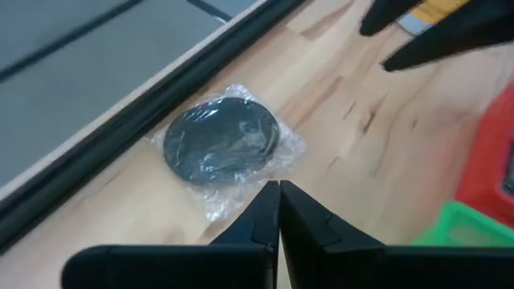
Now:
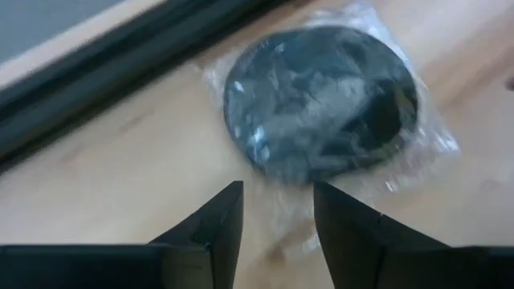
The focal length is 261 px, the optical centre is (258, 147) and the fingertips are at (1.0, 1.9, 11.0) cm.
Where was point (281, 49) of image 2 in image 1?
[192, 116]
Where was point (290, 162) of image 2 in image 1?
[222, 174]
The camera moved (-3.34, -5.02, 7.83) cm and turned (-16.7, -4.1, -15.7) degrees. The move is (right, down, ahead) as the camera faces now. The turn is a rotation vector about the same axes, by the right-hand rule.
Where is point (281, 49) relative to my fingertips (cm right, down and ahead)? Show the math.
Same point in image 1: (192, 116)
Lens distortion: small
Without the rotation = (192, 116) rotated by (16.7, 4.1, 15.7) degrees = (229, 20)
Disparity in x = 229 - 281 = -52 px
Pixels from centre = 229 - 258 = -29 px
Depth = (focal length × move right - pixels from centre × move ahead) / disparity = (261 × (-3.34) - (-29) × 7.83) / (-52) = (-871.74 - (-227.07)) / (-52) = -644.67 / (-52) = 12.4 cm
Right of the camera = (x - centre x) × depth / focal length = (281 - 258) × 12.4 / 261 = 1.1 cm
Down from the camera = (y - centre y) × depth / focal length = (49 - 147) × 12.4 / 261 = -4.7 cm
From the fingertips = (right, down, depth) - fingertips = (1.1, -4.7, 12.4) - (1.0, 1.9, 11.0) = (0.1, -6.6, 1.4) cm
Between the fingers? no
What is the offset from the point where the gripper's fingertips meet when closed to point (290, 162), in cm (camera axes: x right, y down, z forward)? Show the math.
Same point in image 1: (222, 174)
Lens distortion: small
Without the rotation = (222, 174) rotated by (16.7, 4.1, 15.7) degrees = (245, 90)
Disparity in y = 90 - 162 = -72 px
Pixels from centre = 90 - 147 = -57 px
Depth = (focal length × move down - pixels from centre × move ahead) / disparity = (261 × (-5.02) - (-57) × 7.83) / (-72) = (-1310.22 - (-446.31)) / (-72) = -863.91 / (-72) = 12.0 cm
Right of the camera = (x - centre x) × depth / focal length = (290 - 258) × 12.0 / 261 = 1.5 cm
Down from the camera = (y - centre y) × depth / focal length = (162 - 147) × 12.0 / 261 = 0.7 cm
From the fingertips = (right, down, depth) - fingertips = (1.5, 0.7, 12.0) - (1.0, 1.9, 11.0) = (0.5, -1.2, 1.0) cm
Between the fingers? maybe
